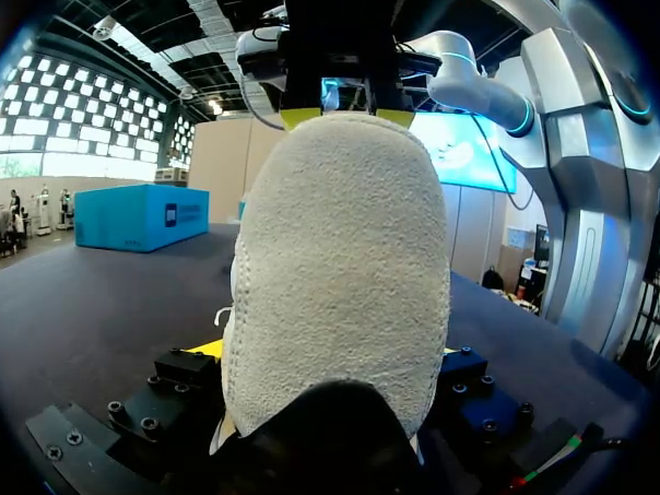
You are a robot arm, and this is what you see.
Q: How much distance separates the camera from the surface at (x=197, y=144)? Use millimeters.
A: Roughly 2256 millimeters.
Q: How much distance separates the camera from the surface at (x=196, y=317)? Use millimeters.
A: Roughly 183 millimeters.
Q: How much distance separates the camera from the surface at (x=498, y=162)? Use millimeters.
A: Roughly 1347 millimeters.
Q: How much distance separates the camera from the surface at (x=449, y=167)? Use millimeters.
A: Roughly 1633 millimeters.
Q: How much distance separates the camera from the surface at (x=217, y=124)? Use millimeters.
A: Roughly 2210 millimeters.
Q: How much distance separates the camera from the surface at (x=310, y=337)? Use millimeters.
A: Roughly 50 millimeters.
